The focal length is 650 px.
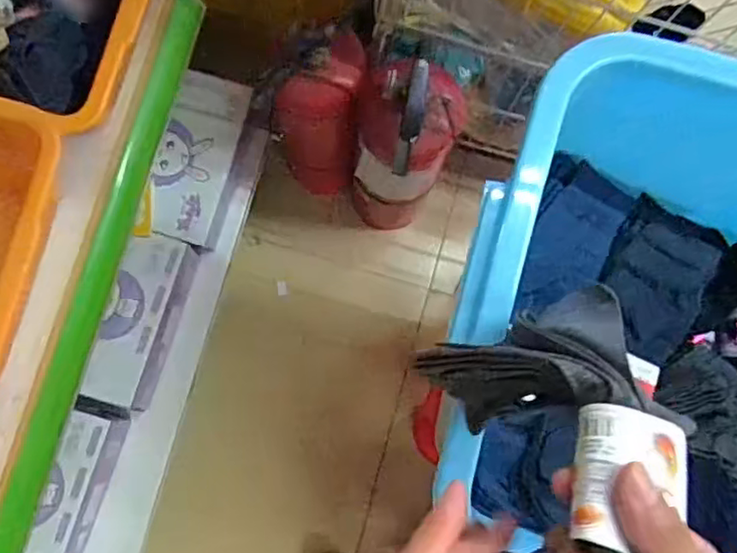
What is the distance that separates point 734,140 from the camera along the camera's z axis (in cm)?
63.8

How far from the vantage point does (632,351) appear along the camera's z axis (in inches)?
23.46

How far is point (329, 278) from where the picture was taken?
1.153m

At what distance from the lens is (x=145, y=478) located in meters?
0.969

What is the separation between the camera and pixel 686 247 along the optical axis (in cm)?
59.8

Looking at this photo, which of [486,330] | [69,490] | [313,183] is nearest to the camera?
[486,330]

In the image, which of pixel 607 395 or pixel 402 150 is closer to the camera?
pixel 607 395

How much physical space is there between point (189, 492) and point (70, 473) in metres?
0.339

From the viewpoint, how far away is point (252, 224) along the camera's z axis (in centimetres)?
113.0

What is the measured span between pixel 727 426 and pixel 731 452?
0.070 feet

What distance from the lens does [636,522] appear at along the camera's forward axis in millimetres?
238

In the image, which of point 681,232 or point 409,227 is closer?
point 681,232

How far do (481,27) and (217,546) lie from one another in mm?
964

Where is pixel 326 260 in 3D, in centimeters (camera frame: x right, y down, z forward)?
(-7.4, -2.8, 114.9)

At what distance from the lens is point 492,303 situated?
1.340 ft

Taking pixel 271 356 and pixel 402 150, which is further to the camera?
pixel 271 356

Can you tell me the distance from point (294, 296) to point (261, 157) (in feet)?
0.859

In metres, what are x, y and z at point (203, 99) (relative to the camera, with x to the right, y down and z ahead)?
(-0.236, -0.253, 0.932)

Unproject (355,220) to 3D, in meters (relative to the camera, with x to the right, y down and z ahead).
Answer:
(-0.022, -0.097, 1.127)

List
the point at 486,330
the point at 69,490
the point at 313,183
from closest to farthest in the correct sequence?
the point at 486,330
the point at 69,490
the point at 313,183

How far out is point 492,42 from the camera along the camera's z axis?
79.5 centimetres

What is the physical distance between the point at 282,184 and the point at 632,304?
0.669 m

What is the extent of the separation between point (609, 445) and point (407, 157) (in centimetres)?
52.1
